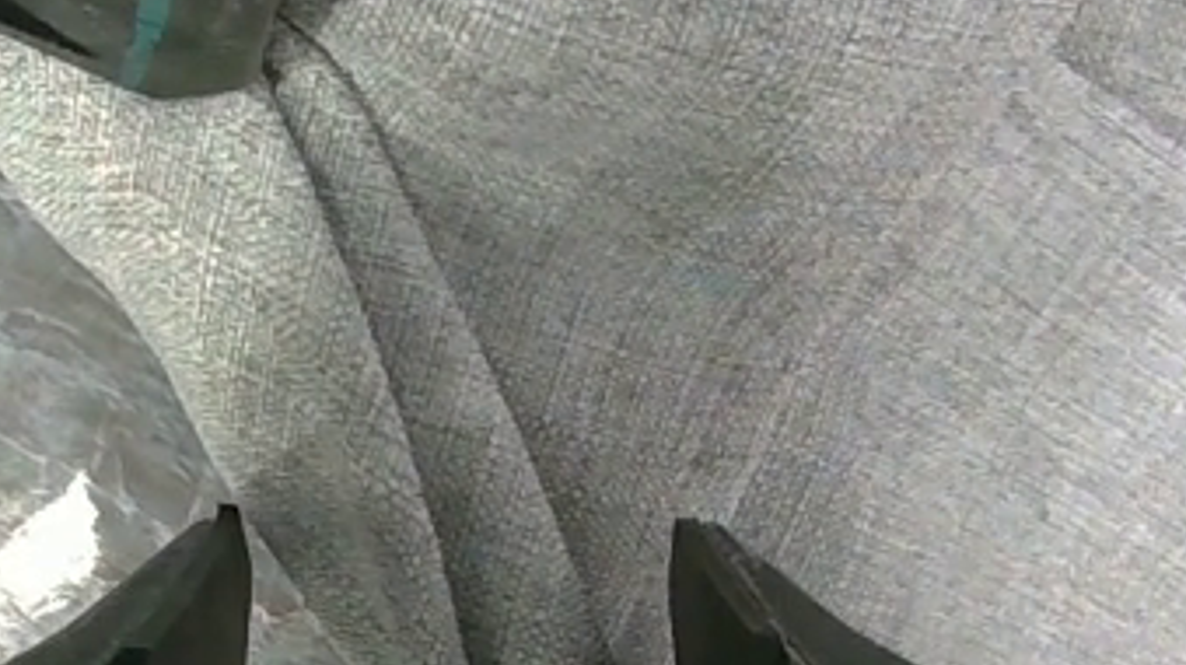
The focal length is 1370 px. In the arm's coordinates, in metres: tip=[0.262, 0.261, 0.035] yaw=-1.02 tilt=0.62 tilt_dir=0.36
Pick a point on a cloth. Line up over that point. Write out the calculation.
Cloth: pixel (1131, 299)
Going straight down, the gripper lands at: (458, 565)
Gap right in the picture ≈ 0.091 m
Gap up in the picture ≈ 0.022 m
Picture right, in the arm's axes = (cos(yaw), sin(yaw)) = (cos(-1.02), sin(-1.02)) = (0.523, -0.852)
Picture up, in the arm's axes = (-sin(yaw), cos(yaw)) = (0.852, 0.523)
Move = gap right · picture right + gap up · picture up = 0.091 · (0.523, -0.852) + 0.022 · (0.852, 0.523) = (0.066, -0.066) m
New position = tip + move = (0.262, 0.261) + (0.066, -0.066) = (0.328, 0.195) m
Length of the move = √(0.066² + (-0.066)²) = 0.093 m
Lined up already (within 0.02 m)? 0.093 ≥ 0.02, so no
